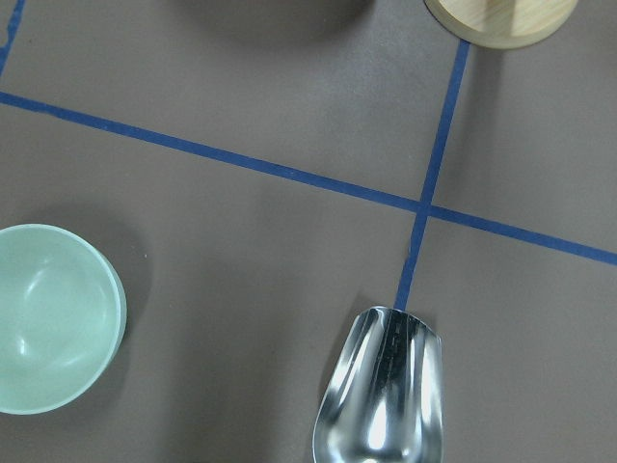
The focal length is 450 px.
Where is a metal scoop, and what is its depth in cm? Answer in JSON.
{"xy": [380, 412], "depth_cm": 34.2}
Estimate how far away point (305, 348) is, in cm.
37.3
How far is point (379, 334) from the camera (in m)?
0.36
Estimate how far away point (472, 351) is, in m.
0.37
